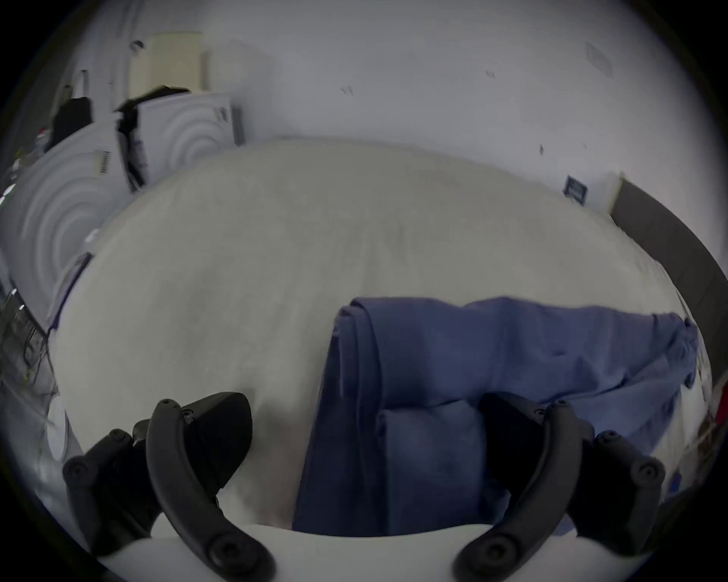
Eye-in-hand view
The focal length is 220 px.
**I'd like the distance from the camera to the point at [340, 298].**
12.5 cm

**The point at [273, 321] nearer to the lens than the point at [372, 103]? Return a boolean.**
true

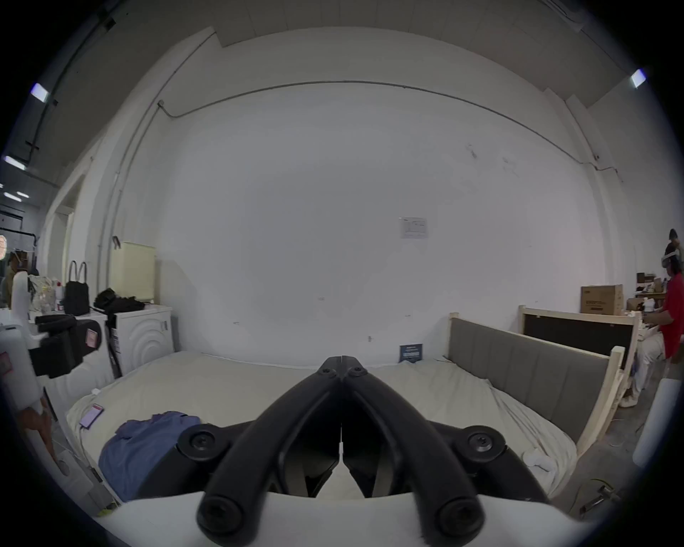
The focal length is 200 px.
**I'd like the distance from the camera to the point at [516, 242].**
144.4 cm

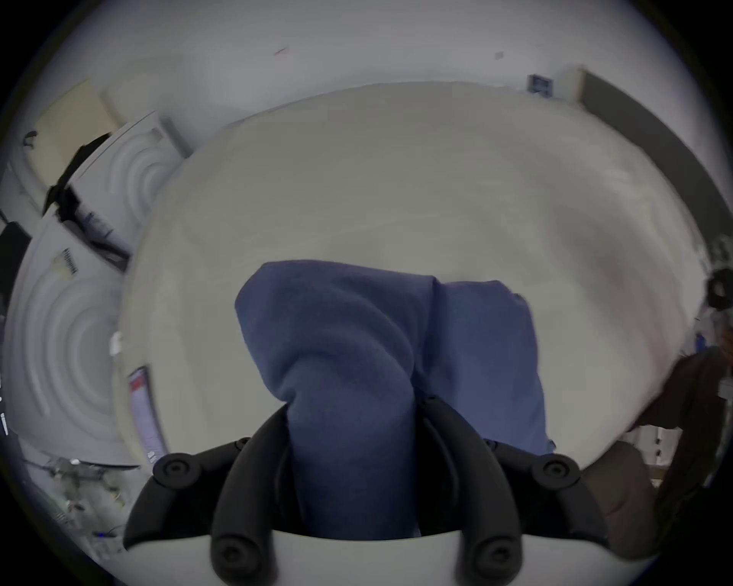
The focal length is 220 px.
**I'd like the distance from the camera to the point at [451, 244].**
20.0 cm

